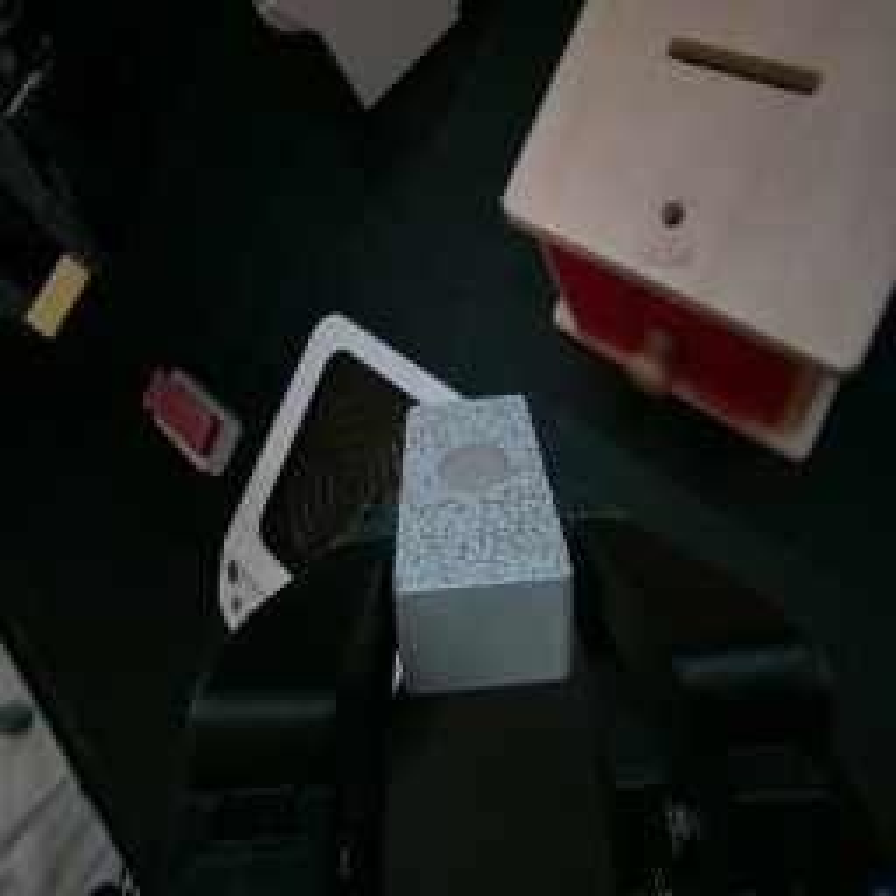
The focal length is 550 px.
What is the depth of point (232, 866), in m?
0.065
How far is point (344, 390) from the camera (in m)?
0.394
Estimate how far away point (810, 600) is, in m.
0.259
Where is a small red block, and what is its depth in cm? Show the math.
Location: (197, 414)
Edges: (170, 424), (195, 399)
Apparent size = √((195 - 170)² + (424 - 399)²) = 35 px
True size ≈ 2.8 cm
Depth = focal length · true size / apparent size = 550 · 2.8 / 35 = 44.0 cm
